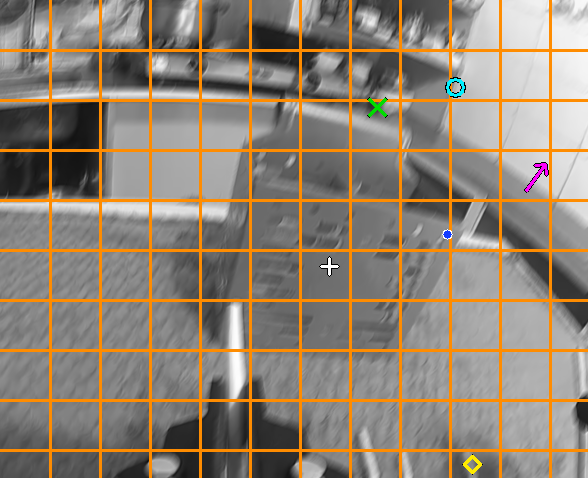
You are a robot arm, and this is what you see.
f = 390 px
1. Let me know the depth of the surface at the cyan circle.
~166 cm
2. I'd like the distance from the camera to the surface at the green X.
~164 cm
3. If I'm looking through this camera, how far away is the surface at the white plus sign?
~25 cm
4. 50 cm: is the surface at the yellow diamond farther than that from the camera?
no
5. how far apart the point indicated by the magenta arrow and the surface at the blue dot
~150 cm
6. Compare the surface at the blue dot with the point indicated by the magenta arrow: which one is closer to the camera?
the surface at the blue dot
